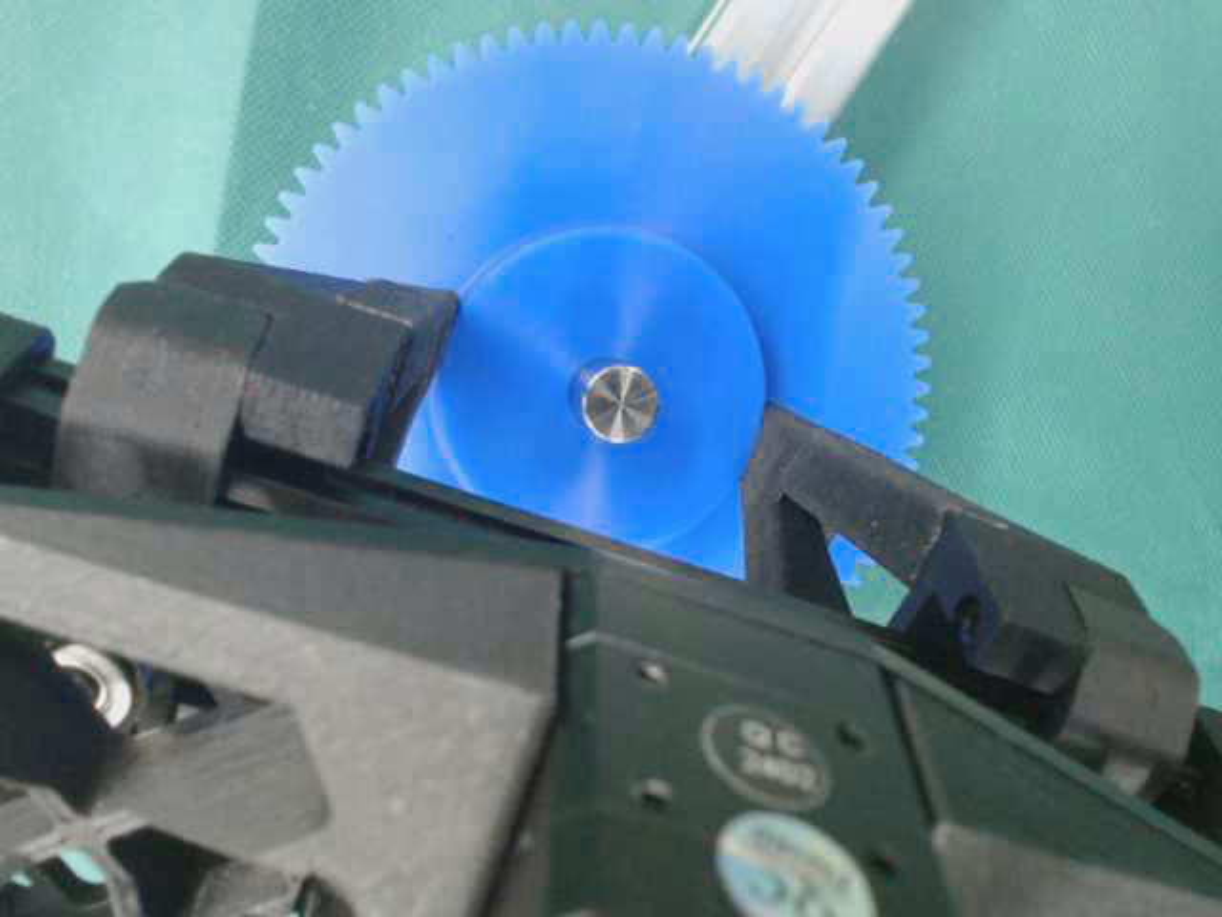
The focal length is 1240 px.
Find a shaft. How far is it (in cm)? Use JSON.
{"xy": [623, 402], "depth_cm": 17.7}
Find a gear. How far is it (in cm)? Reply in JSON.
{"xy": [575, 190], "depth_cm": 17.3}
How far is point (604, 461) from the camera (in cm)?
17.9
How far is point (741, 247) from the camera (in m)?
0.18
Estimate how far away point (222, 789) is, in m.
0.09
